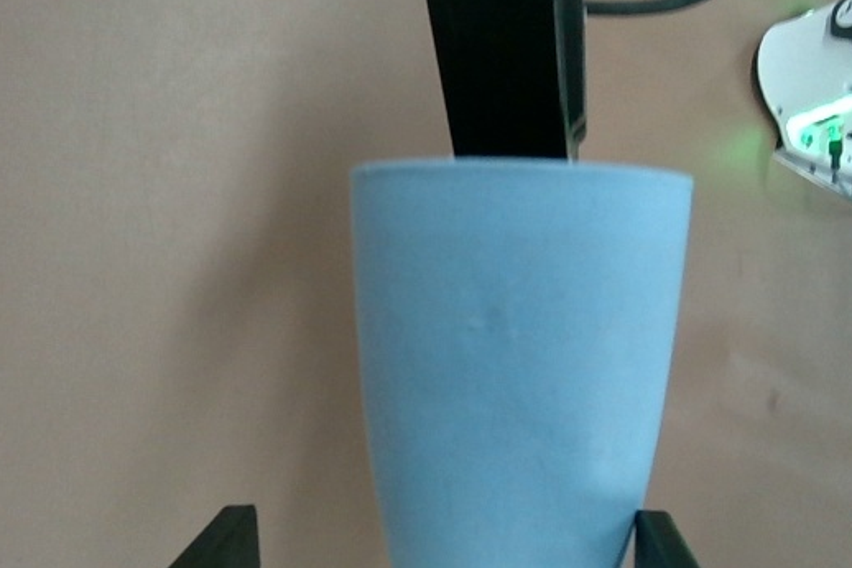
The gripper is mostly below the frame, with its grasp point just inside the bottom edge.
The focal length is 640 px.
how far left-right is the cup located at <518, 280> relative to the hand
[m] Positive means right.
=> 0.017
